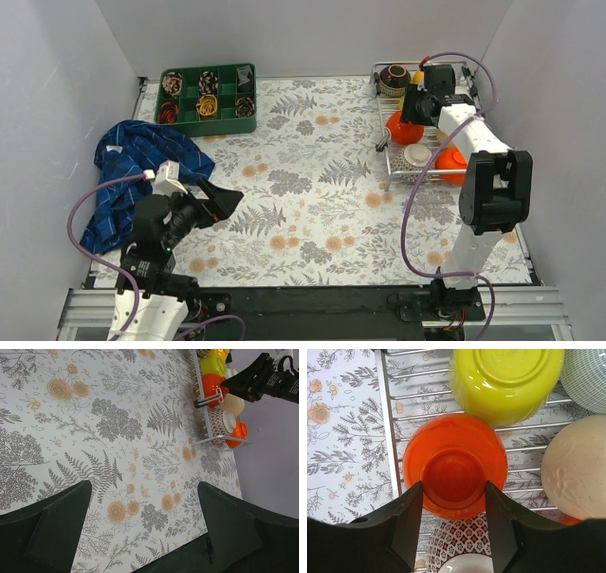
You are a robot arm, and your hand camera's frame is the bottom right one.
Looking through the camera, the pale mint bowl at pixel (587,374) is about 0.16 m away.
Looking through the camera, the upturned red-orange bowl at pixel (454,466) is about 0.14 m away.
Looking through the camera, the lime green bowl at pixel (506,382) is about 0.15 m away.
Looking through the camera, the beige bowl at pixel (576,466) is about 0.16 m away.
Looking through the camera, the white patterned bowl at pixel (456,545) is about 0.18 m away.
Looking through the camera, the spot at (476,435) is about 0.15 m away.
